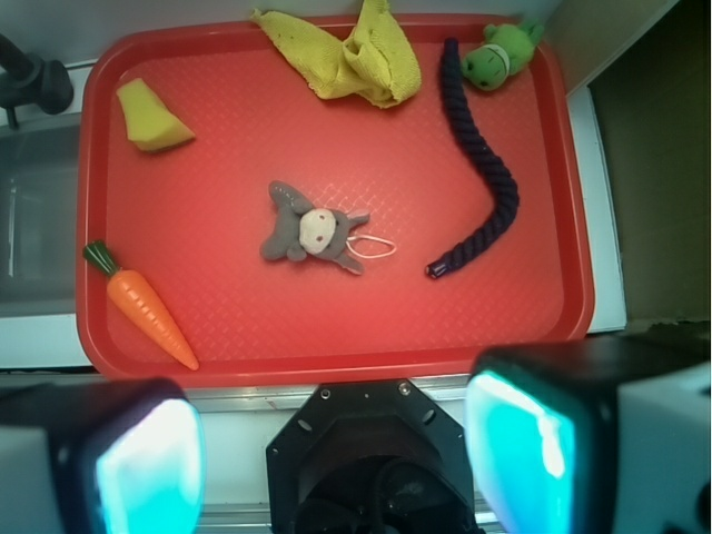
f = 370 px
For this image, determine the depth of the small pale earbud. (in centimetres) no small pale earbud in this image
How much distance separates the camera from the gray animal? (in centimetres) 26.3 centimeters
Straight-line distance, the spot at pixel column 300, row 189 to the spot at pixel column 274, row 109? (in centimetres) 7.5 centimeters
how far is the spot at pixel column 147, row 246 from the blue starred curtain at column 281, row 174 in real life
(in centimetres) no blue starred curtain visible
